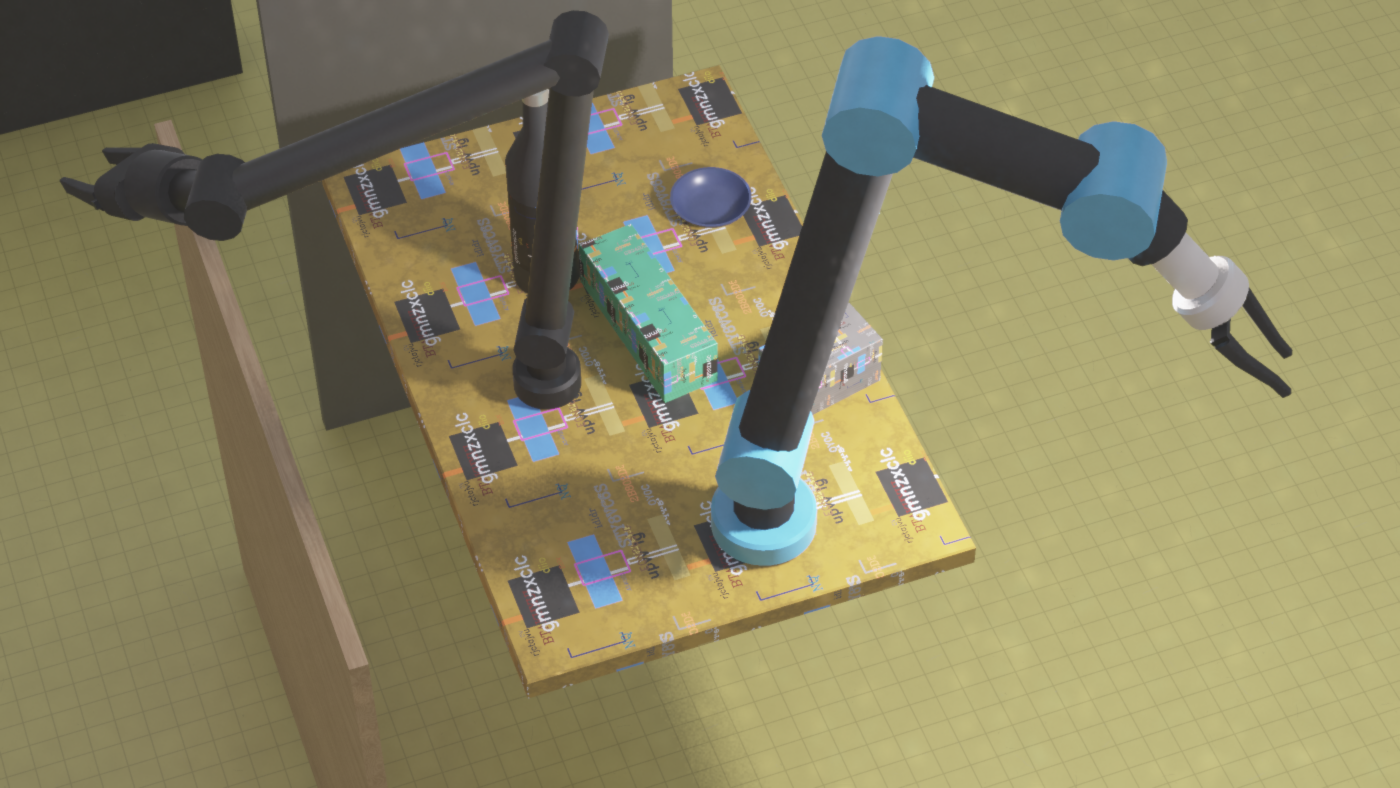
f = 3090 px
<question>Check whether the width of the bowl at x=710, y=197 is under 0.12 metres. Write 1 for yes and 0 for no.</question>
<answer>1</answer>
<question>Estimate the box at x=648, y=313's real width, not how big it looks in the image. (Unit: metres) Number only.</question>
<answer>0.09</answer>
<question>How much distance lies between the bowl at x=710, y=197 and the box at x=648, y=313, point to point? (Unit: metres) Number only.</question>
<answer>0.25</answer>
